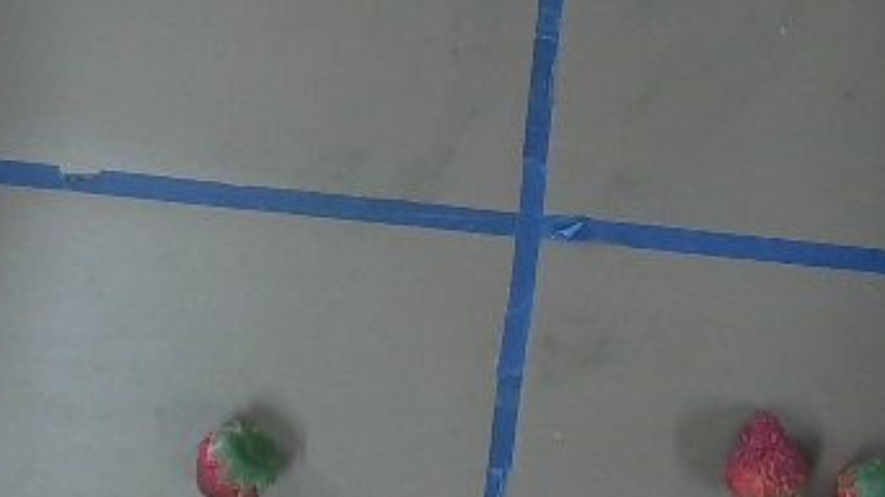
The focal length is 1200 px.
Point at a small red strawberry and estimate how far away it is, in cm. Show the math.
Position in the image: (239, 459)
Endpoints: (205, 495), (265, 434)
Apparent size = sqrt((265 - 205)**2 + (495 - 434)**2) = 86 px
Actual size ~ 3.2 cm
Distance from the camera = focal length * actual size / apparent size = 1200 * 3.2 / 86 = 44.7 cm
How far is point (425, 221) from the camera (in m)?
0.488
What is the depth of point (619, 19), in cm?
48.4
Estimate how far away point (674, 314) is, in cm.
49.4
